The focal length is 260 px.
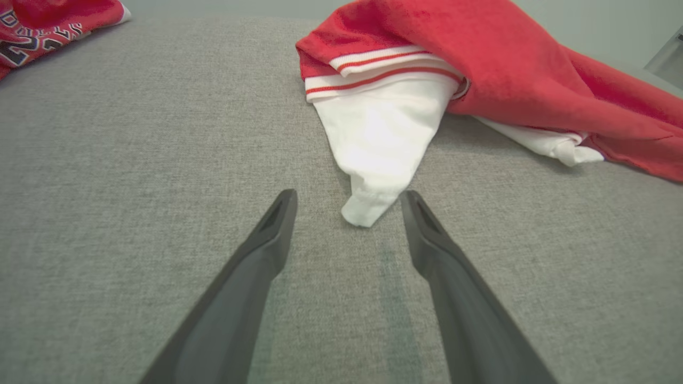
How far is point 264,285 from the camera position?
0.247 feet

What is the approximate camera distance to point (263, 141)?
15.7 centimetres

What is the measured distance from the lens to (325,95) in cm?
17.7

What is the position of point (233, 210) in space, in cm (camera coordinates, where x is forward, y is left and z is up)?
(12.7, 5.2, -1.3)

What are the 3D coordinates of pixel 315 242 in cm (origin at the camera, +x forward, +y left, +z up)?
(12.2, 1.2, -2.8)

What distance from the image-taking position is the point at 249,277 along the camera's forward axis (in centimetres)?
6.9

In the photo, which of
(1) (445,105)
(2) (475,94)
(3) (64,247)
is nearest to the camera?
(3) (64,247)

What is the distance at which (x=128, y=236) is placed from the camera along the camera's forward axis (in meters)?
0.113

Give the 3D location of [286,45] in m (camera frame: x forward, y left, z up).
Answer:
(0.245, 0.051, 0.131)

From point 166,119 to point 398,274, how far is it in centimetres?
16.2

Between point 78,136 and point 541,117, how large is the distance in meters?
0.274

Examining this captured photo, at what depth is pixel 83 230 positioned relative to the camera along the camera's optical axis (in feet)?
0.367

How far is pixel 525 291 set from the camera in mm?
122

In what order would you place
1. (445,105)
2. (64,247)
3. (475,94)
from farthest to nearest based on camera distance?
(445,105)
(475,94)
(64,247)

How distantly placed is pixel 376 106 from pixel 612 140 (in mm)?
177

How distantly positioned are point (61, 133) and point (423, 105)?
0.700 ft

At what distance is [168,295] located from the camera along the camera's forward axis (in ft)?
0.335

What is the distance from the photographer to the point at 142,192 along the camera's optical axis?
0.127 metres

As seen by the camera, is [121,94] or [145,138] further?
[121,94]

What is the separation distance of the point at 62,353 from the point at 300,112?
0.160 metres

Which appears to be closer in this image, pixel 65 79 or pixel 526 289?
pixel 526 289

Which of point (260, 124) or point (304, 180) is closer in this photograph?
point (304, 180)

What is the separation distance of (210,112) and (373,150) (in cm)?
10.9
